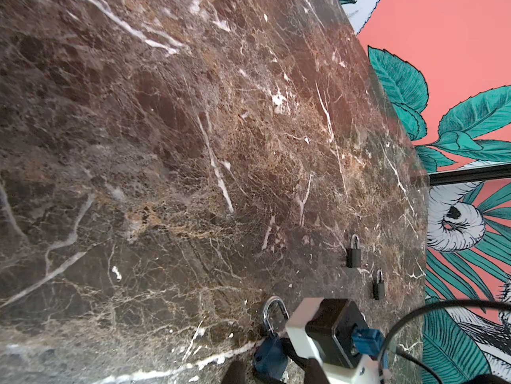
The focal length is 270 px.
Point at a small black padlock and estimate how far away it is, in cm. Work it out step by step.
Pixel: (354, 251)
Opposite edges: (354, 234), (354, 267)
Span in the image = 267 − 234 = 33 px
True span ≈ 5.4 cm
Depth = focal length × true span / span in the image = 270 × 5.4 / 33 = 44.2 cm
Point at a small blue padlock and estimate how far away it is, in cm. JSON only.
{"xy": [269, 360], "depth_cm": 26.5}
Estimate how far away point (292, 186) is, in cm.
32.8
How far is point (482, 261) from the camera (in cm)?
76.9
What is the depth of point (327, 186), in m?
0.388
